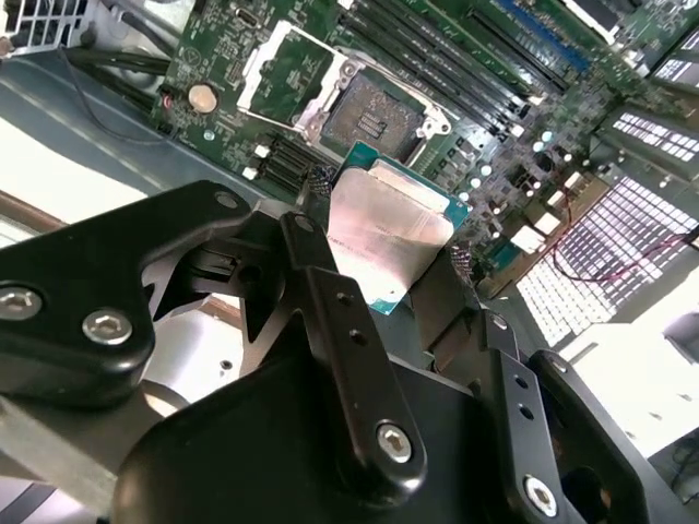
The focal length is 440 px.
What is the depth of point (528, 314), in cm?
31.9
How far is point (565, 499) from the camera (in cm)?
6.8
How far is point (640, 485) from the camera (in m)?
0.081
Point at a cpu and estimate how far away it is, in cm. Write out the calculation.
Location: (388, 235)
Opposite edges: (330, 195), (429, 264)
Span in pixels = √((429 - 330)² + (264 - 195)²) = 121 px
True span ≈ 4.2 cm
Depth = focal length × true span / span in pixels = 440 × 4.2 / 121 = 15.3 cm
